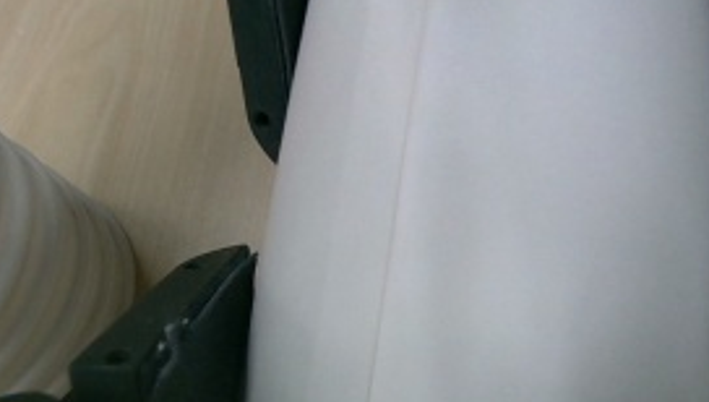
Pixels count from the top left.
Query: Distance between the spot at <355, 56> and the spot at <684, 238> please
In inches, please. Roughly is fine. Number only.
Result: 2
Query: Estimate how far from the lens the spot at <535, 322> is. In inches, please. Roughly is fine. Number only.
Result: 2
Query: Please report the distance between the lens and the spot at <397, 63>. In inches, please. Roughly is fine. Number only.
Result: 3
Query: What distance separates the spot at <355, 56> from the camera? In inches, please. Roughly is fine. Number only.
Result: 3
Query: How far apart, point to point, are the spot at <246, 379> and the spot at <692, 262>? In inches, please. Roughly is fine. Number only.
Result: 2
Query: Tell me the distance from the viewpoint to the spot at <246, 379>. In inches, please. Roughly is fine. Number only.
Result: 3
